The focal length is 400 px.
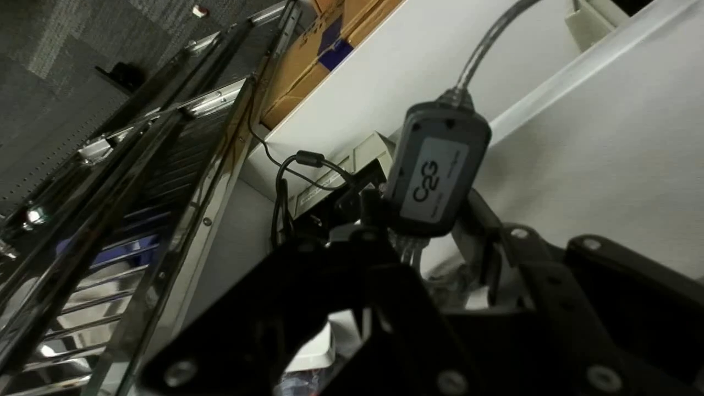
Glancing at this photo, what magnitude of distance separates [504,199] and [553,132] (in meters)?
0.044

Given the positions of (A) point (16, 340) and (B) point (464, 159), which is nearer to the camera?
(B) point (464, 159)

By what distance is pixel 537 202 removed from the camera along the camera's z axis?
22.4 centimetres

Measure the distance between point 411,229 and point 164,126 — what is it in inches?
27.82

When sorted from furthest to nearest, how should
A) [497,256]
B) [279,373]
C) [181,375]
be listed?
[497,256] > [279,373] > [181,375]

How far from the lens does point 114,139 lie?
2.814ft

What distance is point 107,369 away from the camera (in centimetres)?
29.5

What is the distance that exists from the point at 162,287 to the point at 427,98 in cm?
39.6

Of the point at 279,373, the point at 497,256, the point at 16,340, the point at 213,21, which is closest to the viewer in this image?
the point at 279,373

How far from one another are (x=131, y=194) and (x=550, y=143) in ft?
1.803

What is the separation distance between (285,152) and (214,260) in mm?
195

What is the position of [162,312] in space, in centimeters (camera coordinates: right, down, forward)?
(-16.7, 9.9, 35.4)

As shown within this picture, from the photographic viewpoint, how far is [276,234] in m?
0.556

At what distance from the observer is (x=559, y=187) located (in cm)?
21.7

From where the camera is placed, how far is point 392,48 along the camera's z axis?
1.691ft

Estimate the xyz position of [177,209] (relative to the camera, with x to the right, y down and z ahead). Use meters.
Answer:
(-0.193, 0.011, 0.444)

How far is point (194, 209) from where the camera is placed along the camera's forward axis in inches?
17.88

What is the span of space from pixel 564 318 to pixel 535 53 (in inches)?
20.79

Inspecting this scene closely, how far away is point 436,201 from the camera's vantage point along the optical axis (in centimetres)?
15.8

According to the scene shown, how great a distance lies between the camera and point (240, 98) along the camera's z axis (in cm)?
69.2

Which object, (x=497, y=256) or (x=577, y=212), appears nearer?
(x=497, y=256)

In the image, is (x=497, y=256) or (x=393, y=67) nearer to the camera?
(x=497, y=256)

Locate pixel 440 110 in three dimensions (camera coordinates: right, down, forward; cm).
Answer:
(3.1, -3.1, 14.3)
